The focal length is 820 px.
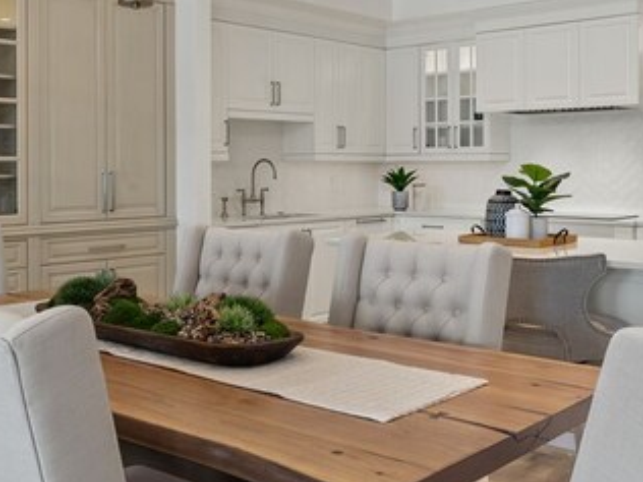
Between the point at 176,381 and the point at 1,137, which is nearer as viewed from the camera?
the point at 176,381

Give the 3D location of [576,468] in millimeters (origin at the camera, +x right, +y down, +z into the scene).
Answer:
(323, 287, 1103)

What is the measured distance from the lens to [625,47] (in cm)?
545

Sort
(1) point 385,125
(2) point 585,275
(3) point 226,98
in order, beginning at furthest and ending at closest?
(1) point 385,125 > (3) point 226,98 > (2) point 585,275

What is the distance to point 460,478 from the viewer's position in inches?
56.4

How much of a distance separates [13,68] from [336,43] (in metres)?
2.78

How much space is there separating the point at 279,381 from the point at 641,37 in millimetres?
4495

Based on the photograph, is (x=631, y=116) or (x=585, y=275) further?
(x=631, y=116)

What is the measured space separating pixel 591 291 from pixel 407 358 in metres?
1.60

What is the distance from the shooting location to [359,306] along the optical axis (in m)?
2.69

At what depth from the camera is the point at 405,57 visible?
262 inches

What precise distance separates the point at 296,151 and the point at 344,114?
51 centimetres

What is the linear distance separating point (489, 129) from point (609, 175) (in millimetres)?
916

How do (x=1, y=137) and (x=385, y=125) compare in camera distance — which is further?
(x=385, y=125)

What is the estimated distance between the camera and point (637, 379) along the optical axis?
3.34ft

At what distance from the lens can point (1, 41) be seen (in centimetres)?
408

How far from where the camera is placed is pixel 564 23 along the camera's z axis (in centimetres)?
569

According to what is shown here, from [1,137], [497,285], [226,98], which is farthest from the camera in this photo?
[226,98]

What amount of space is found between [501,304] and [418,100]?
4397mm

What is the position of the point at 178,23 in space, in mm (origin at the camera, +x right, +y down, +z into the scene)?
(-881, -1338, 4920)

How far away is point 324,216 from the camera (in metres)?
5.95

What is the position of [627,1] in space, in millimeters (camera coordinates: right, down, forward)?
(1991, -1570, 5400)

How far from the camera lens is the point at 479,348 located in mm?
2327
